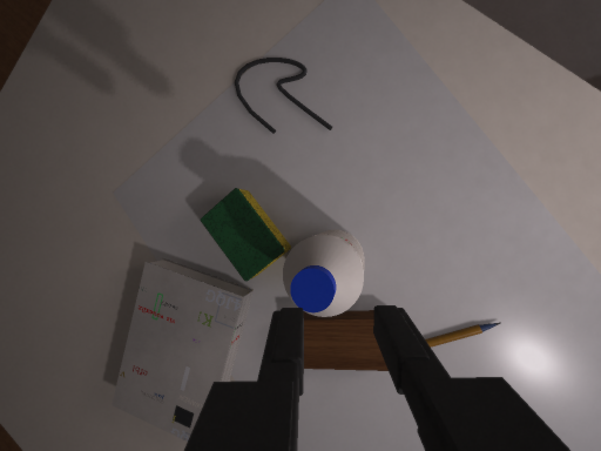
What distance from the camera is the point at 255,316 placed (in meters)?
0.382

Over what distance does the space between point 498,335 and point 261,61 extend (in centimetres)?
41.0

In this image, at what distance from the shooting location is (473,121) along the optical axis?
12.70 inches

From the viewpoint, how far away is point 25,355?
0.463 metres

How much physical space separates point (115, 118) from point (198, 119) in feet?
0.417

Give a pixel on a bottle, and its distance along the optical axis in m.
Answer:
(318, 280), 0.201 m

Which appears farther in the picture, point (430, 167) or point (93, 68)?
point (93, 68)

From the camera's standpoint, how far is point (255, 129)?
1.226 feet

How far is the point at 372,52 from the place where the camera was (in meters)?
0.342

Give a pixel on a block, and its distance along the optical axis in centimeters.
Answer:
(342, 342), 32.8 centimeters

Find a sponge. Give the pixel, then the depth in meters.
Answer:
(245, 233), 0.341 meters

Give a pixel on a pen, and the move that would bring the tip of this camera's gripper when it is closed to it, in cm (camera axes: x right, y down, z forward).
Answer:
(459, 334), offset (15.4, 7.4, 19.2)

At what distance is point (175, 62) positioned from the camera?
1.294 feet

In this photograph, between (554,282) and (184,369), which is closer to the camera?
(554,282)

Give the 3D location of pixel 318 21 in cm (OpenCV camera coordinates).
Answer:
(2.1, -23.8, 35.3)

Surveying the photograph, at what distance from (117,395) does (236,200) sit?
0.981ft

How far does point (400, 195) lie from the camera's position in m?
0.340

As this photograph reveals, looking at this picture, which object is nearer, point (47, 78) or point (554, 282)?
point (554, 282)

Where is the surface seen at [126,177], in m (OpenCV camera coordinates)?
(-0.240, -0.065, 0.416)

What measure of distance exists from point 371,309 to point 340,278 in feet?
0.495

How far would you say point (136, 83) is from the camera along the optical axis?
407 millimetres
